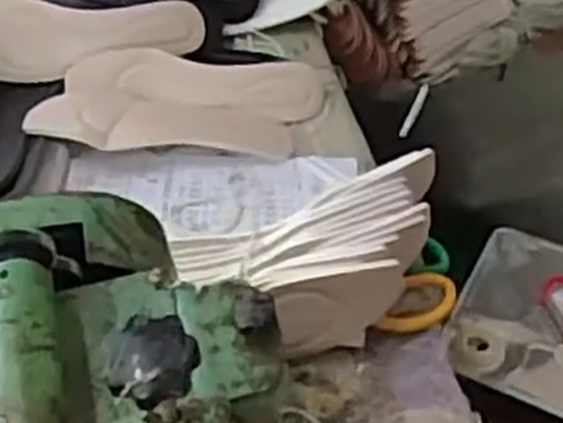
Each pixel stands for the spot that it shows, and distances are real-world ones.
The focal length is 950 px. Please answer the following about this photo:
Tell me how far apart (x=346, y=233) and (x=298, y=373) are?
10.9cm

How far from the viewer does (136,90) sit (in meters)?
0.903

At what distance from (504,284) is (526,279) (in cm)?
3.4

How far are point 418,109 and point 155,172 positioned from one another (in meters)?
0.335

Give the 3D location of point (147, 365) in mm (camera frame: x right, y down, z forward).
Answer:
(-53, 60, 383)

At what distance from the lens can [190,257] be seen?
0.726 m

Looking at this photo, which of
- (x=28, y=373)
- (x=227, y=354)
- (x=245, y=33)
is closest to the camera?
(x=28, y=373)

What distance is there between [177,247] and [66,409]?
28.4cm

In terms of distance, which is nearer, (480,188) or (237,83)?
(237,83)

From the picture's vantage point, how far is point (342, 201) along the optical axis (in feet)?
2.380

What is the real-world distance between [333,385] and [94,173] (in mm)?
312

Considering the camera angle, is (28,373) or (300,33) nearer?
(28,373)

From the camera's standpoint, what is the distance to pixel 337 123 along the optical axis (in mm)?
897

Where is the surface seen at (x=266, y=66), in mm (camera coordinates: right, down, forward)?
(-15, -140, 920)

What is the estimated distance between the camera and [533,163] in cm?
121.8

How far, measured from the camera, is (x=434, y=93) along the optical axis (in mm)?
1068

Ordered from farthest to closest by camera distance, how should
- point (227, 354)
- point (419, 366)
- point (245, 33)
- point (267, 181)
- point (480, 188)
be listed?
point (480, 188), point (245, 33), point (267, 181), point (419, 366), point (227, 354)

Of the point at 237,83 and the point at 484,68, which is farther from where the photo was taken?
the point at 484,68

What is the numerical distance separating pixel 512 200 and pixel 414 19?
37.6 cm

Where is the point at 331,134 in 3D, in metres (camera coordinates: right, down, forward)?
(0.046, -0.072, 0.885)

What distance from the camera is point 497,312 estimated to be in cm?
117.2

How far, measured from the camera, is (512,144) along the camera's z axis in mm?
1178

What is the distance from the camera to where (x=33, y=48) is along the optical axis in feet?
3.041
